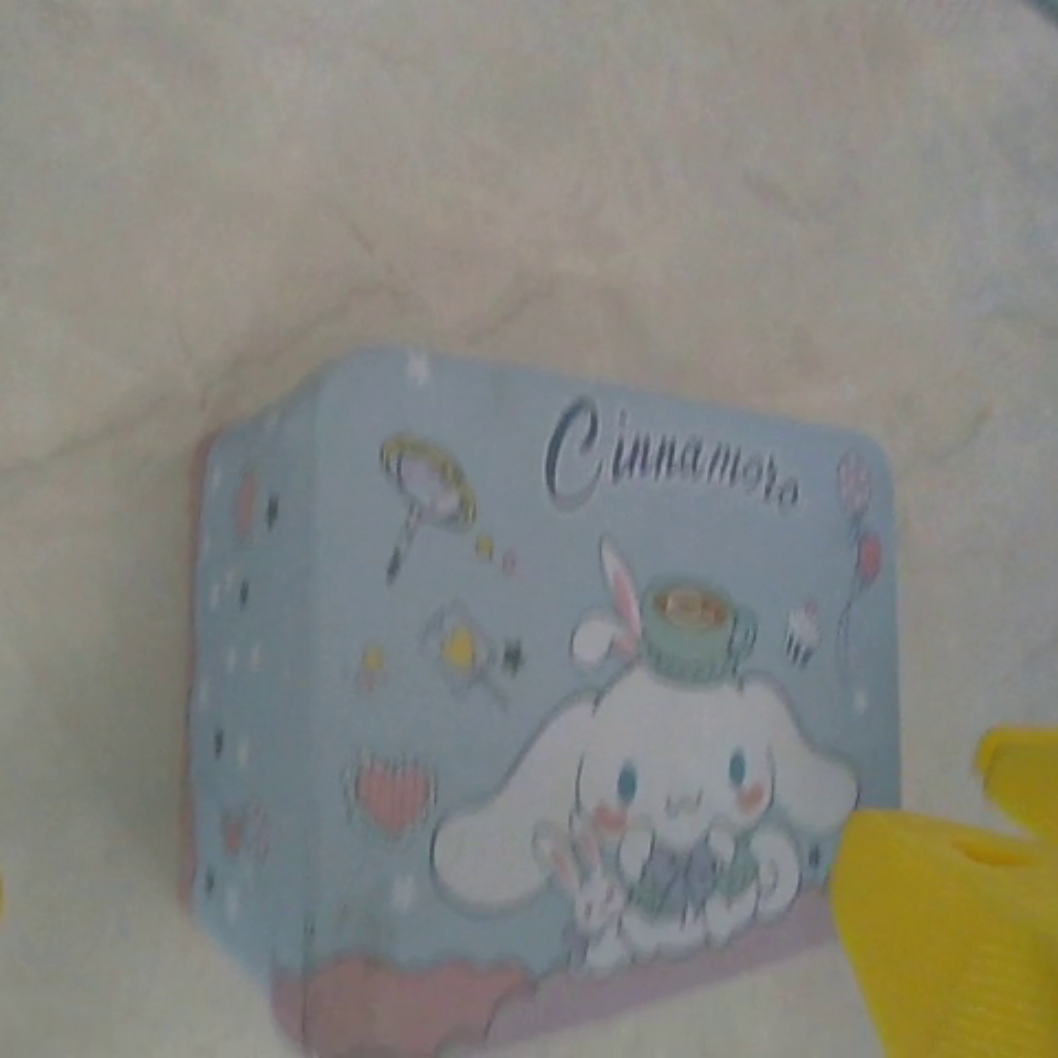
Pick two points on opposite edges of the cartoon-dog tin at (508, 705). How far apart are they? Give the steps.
Actual size ≈ 18.2 cm
Edge pixels: (191, 697), (896, 715)
Size in pixels = √((896 - 191)² + (715 - 697)²) = 705 px
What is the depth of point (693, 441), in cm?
19.3
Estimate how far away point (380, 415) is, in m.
0.151
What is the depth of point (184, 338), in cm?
21.2
